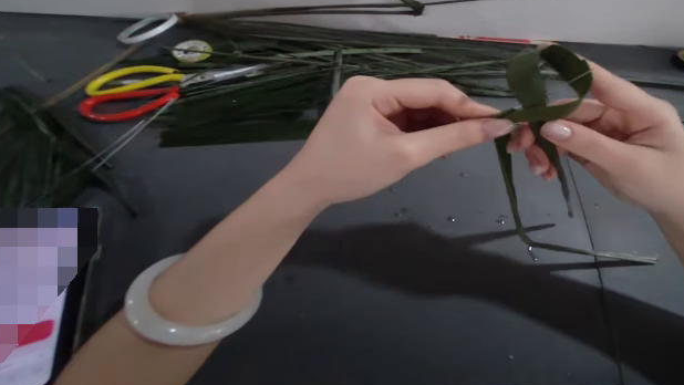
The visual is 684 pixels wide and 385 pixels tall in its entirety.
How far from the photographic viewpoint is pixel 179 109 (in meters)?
0.450

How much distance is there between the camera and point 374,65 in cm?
44.0

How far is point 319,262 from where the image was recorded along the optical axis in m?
0.349

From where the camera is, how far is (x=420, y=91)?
154 millimetres

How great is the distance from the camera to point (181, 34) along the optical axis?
559mm

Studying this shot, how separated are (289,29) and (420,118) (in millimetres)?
421

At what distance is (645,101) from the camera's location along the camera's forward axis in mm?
130

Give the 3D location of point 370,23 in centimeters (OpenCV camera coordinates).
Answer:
(3.5, -33.3, 48.0)

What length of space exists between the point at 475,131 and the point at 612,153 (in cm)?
6.7

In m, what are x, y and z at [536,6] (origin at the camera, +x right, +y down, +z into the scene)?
(0.271, -0.349, 0.396)

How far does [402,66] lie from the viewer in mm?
437

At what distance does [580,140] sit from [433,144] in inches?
2.79

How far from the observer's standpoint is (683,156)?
136 mm

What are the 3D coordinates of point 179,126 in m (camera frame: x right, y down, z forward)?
(-0.182, -0.104, 0.449)

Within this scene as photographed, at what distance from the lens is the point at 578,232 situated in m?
0.319

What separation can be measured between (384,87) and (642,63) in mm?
544
